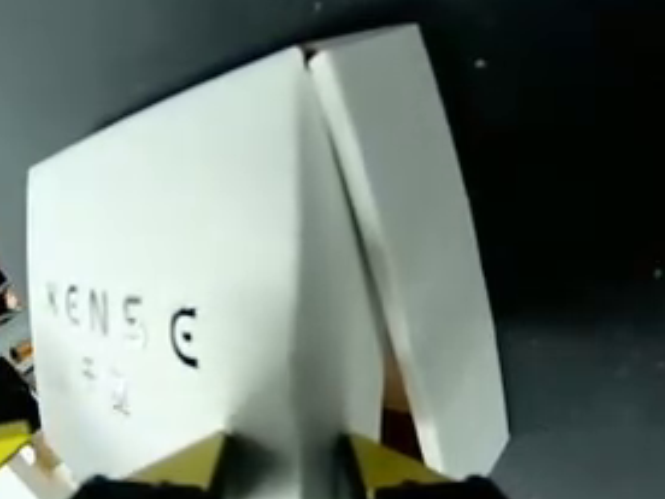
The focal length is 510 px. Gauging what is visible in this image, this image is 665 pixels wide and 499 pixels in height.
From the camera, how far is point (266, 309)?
10.9 cm

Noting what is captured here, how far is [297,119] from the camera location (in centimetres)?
10.1

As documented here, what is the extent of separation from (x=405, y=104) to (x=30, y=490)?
365.4cm

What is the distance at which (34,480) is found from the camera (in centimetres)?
269.8

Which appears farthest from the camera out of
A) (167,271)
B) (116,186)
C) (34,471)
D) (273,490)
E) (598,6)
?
(34,471)

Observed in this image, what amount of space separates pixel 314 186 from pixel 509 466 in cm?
14.2

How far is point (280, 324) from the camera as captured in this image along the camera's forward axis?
0.350ft

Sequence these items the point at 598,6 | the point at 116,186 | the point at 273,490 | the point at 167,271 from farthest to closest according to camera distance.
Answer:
the point at 116,186 > the point at 167,271 > the point at 273,490 > the point at 598,6

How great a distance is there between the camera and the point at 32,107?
27.3cm

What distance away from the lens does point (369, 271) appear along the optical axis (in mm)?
117

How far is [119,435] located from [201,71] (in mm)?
130

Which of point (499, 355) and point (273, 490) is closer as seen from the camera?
point (273, 490)

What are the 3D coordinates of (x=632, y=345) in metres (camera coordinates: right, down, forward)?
(0.083, 0.026, 0.120)

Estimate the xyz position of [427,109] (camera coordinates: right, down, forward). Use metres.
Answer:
(0.023, -0.033, 0.116)

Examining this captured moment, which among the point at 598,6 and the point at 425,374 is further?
the point at 425,374

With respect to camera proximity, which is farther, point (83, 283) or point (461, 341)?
point (83, 283)

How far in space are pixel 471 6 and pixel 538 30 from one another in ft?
0.054

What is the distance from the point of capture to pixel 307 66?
0.331ft

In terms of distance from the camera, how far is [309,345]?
0.350 feet

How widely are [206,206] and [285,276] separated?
0.101 ft

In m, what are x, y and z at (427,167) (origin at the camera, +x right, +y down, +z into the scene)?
(0.023, -0.019, 0.118)

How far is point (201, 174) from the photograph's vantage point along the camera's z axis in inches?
4.79

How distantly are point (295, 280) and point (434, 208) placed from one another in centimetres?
4.0
